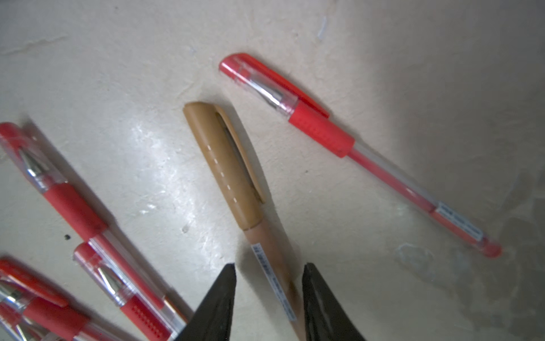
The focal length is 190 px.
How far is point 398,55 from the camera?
0.283ft

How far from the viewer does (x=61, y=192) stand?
0.10m

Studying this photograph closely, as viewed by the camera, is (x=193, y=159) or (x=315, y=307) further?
(x=193, y=159)

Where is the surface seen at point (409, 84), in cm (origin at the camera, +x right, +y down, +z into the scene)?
(6.4, -3.6, 8.8)

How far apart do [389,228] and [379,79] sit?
0.224 feet

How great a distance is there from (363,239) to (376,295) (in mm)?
32

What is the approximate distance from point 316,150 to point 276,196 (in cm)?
2.9

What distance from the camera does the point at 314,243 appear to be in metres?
0.10

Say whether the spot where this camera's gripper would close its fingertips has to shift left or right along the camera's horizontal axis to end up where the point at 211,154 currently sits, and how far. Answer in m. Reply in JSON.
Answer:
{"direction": "left", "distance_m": 0.025}

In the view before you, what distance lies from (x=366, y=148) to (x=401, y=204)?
0.109 ft

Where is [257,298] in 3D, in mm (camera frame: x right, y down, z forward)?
(-7, 68, 107)

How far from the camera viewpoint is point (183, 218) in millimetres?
103

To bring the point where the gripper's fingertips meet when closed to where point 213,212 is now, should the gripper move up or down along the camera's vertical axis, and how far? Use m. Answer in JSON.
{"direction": "up", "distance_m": 0.029}

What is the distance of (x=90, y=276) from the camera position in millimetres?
101

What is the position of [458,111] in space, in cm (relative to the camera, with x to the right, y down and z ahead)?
(8.7, -2.5, 8.8)

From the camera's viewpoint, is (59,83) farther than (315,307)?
Yes

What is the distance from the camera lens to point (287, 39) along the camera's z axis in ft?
0.29

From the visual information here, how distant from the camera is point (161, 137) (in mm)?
97

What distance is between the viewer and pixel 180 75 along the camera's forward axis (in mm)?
92

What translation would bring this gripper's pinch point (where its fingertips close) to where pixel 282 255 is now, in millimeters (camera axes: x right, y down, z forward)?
(8, -7, 9)

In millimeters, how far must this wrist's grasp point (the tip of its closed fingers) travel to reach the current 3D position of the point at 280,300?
13

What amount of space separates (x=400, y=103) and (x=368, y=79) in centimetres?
1.8

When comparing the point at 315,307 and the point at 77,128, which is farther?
the point at 77,128

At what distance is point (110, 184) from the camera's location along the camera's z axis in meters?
0.10

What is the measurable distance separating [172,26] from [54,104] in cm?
7.1
